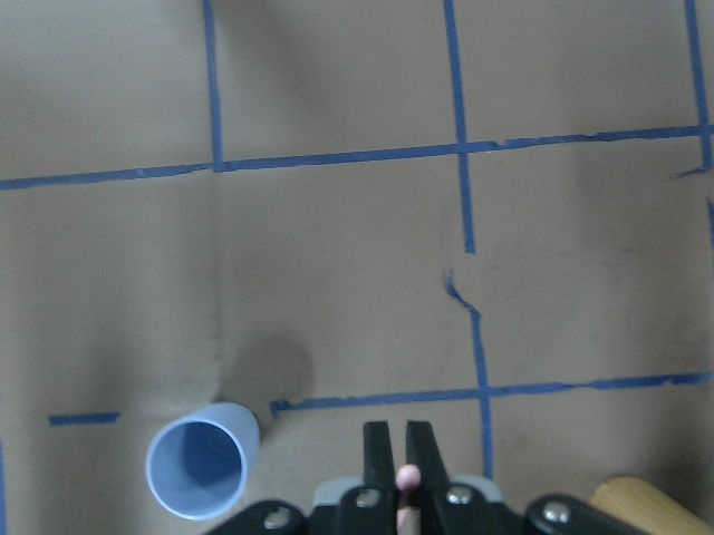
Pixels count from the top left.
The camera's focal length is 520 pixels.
Prompt: Does pixel (209,482) sit beyond the 200 mm mark from the camera?
Options: Yes | No
Response: Yes

Prompt: Need depth of pixel (524,375) from the camera.
Options: 499 mm | 131 mm | 255 mm
Response: 499 mm

Prompt: How far from pixel (524,375) is pixel (279,270)?
Options: 166 mm | 260 mm
Response: 260 mm

Prompt: Quick one: depth of pixel (87,182)?
Options: 806 mm | 518 mm
Response: 518 mm

Prompt: Work out how far pixel (437,113) is from the camera's viewpoint.
Options: 151 mm | 508 mm | 277 mm
Response: 508 mm

